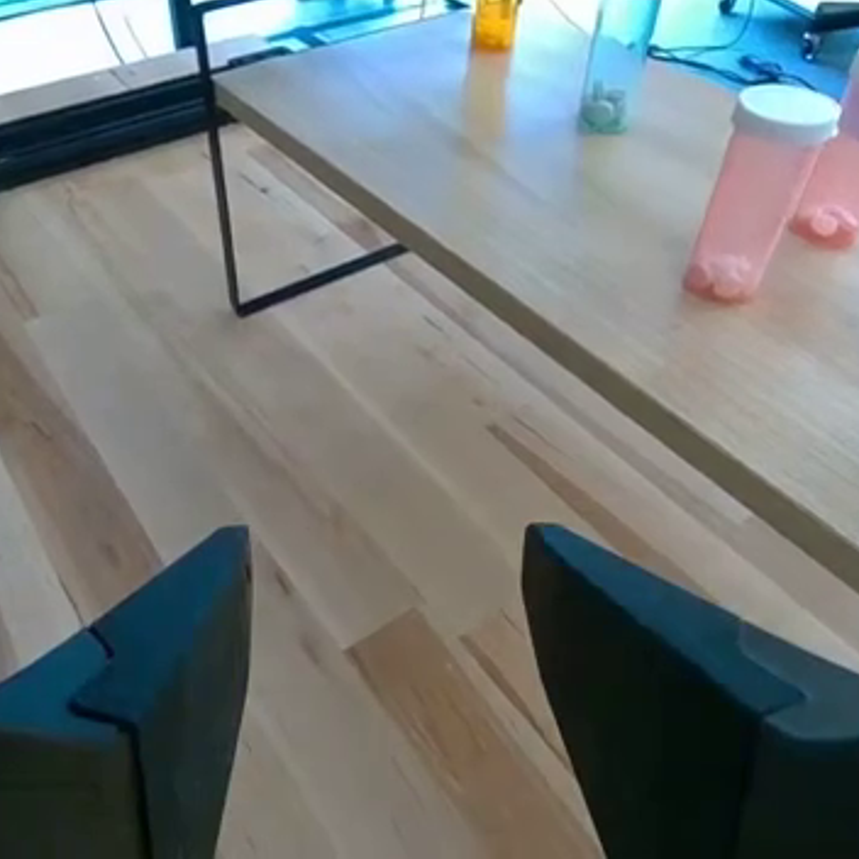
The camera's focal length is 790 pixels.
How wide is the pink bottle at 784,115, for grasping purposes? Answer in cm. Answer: around 2.4 centimetres
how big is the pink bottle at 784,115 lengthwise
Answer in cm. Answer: around 6.3 centimetres
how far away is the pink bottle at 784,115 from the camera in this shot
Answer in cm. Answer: around 21.3 centimetres
